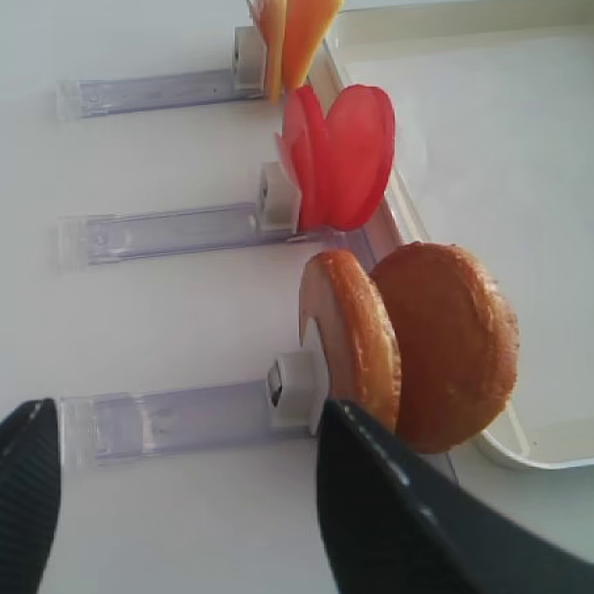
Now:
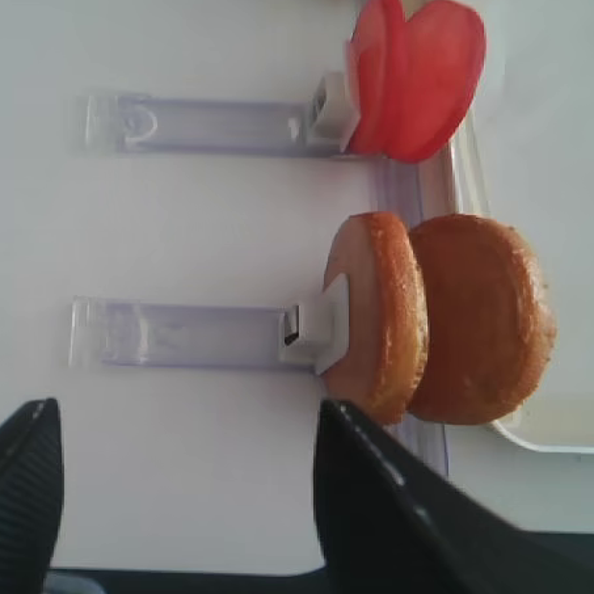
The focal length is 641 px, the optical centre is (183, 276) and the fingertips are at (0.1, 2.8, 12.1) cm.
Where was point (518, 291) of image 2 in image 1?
[470, 287]
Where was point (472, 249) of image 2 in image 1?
[422, 269]
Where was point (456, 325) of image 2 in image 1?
[426, 342]
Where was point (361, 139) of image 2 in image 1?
[307, 215]
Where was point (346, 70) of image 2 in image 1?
[281, 159]
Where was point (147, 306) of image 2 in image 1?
[136, 397]
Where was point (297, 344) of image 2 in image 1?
[283, 398]
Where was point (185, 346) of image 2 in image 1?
[178, 429]
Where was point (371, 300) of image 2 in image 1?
[336, 320]
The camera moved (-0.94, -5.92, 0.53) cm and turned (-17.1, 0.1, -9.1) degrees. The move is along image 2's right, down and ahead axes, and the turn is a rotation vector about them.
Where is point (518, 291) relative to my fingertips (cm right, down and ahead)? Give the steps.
Match in image 1: (470, 287)
Lens distortion: small
Corrected for the turn = (470, 287) rotated by (17.1, -0.1, 9.1) degrees = (487, 139)
Disparity in y = 139 - 291 = -152 px
Pixels from centre = 139 - 276 = -137 px
Depth = (focal length * move down - pixels from centre * move ahead) / disparity = (641 * (-5.92) - (-137) * 0.53) / (-152) = (-3794.72 - (-72.61)) / (-152) = -3722.11 / (-152) = 24.5 cm
Right of the camera = (x - centre x) * depth / focal length = (518 - 183) * 24.5 / 641 = 12.8 cm
Down from the camera = (y - centre y) * depth / focal length = (291 - 276) * 24.5 / 641 = 0.6 cm
From the fingertips = (right, down, depth) - fingertips = (12.8, 0.6, 24.5) - (0.1, 2.8, 12.1) = (12.7, -2.2, 12.4) cm
Between the fingers? no
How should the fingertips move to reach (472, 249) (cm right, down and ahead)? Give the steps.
Match in image 1: (422, 269)
Lens distortion: small
Corrected for the turn = (422, 269) rotated by (17.1, -0.1, 9.1) degrees = (444, 113)
Disparity in y = 113 - 249 = -136 px
Pixels from centre = 113 - 276 = -163 px
Depth = (focal length * move down - pixels from centre * move ahead) / disparity = (641 * (-5.92) - (-163) * 0.53) / (-136) = (-3794.72 - (-86.39)) / (-136) = -3708.33 / (-136) = 27.3 cm
Right of the camera = (x - centre x) * depth / focal length = (472 - 183) * 27.3 / 641 = 12.3 cm
Down from the camera = (y - centre y) * depth / focal length = (249 - 276) * 27.3 / 641 = -1.1 cm
From the fingertips = (right, down, depth) - fingertips = (12.3, -1.1, 27.3) - (0.1, 2.8, 12.1) = (12.2, -3.9, 15.2) cm
Between the fingers? no
